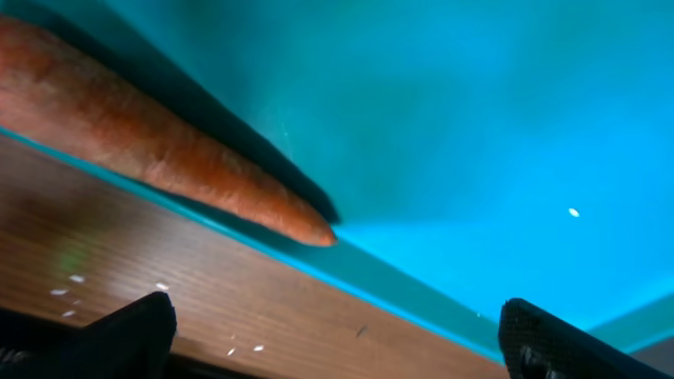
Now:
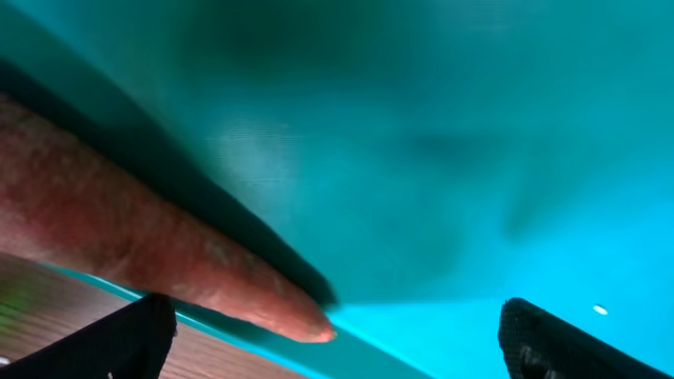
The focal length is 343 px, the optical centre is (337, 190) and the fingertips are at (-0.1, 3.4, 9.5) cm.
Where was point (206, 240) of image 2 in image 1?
[223, 152]
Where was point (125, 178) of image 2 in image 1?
[155, 103]
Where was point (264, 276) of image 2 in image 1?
[272, 183]
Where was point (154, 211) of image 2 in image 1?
[179, 127]
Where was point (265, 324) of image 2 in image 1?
[275, 225]
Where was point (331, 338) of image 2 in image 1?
[334, 243]
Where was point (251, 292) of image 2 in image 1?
[261, 194]
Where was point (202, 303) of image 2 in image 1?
[223, 205]
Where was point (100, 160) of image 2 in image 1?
[135, 89]
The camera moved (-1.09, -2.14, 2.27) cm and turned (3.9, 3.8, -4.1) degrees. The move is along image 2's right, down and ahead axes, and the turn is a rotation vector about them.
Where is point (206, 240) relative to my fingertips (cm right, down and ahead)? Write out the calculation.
In image 1: (223, 152)
Lens distortion: small
Without the rotation = (223, 152) rotated by (-3.9, -3.8, 4.1) degrees = (200, 166)
Disparity in y = 166 − 240 = -74 px
Pixels from centre = 166 − 190 = -24 px
Depth = (focal length × move down − pixels from centre × move ahead) / disparity = (343 × (-2.14) − (-24) × 2.27) / (-74) = (-734.02 − (-54.48)) / (-74) = -679.54 / (-74) = 9.2 cm
Right of the camera = (x − centre x) × depth / focal length = (206 − 337) × 9.2 / 343 = -3.5 cm
Down from the camera = (y − centre y) × depth / focal length = (240 − 190) × 9.2 / 343 = 1.3 cm
From the fingertips = (right, down, depth) − fingertips = (-3.5, 1.3, 9.2) − (-0.1, 3.4, 9.5) = (-3.4, -2.1, -0.3) cm
Between the fingers? no
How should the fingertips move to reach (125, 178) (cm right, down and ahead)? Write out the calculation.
In image 1: (155, 103)
Lens distortion: small
Without the rotation = (155, 103) rotated by (-3.9, -3.8, 4.1) degrees = (134, 111)
Disparity in y = 111 − 178 = -67 px
Pixels from centre = 111 − 190 = -79 px
Depth = (focal length × move down − pixels from centre × move ahead) / disparity = (343 × (-2.14) − (-79) × 2.27) / (-67) = (-734.02 − (-179.33)) / (-67) = -554.69 / (-67) = 8.3 cm
Right of the camera = (x − centre x) × depth / focal length = (125 − 337) × 8.3 / 343 = -5.1 cm
Down from the camera = (y − centre y) × depth / focal length = (178 − 190) × 8.3 / 343 = -0.3 cm
From the fingertips = (right, down, depth) − fingertips = (-5.1, -0.3, 8.3) − (-0.1, 3.4, 9.5) = (-5.0, -3.7, -1.2) cm
Between the fingers? no
